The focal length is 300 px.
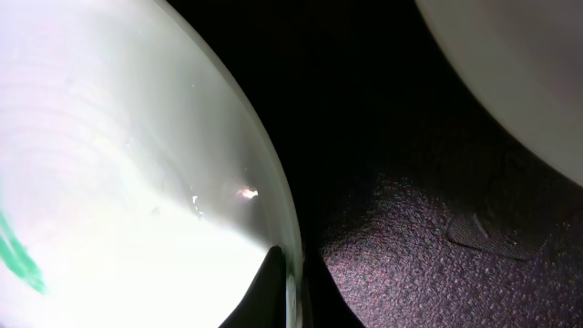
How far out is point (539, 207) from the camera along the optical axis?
0.081 meters

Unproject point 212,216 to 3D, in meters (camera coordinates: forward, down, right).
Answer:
(0.101, 0.018, -0.026)

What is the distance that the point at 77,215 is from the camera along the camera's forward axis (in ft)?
0.369

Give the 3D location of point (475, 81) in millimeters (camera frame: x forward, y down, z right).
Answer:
(74, -21, 47)

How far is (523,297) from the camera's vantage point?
9.1 cm

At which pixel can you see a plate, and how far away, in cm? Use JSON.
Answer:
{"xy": [119, 183], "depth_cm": 10.4}

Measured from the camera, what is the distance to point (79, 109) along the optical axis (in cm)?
9.7

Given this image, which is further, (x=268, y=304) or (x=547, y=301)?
(x=547, y=301)

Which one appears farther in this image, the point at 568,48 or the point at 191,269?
the point at 191,269

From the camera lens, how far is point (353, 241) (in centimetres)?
9.6

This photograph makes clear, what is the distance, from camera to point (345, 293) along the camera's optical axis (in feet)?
0.341

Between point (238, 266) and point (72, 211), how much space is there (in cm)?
6.8

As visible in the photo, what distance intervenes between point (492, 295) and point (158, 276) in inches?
4.63

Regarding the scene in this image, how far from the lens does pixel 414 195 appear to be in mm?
87

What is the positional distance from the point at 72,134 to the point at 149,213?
38 millimetres

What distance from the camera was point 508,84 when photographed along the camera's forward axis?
0.073m

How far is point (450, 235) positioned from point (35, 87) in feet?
0.467

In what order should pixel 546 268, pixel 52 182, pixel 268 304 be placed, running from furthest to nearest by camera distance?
pixel 52 182, pixel 546 268, pixel 268 304
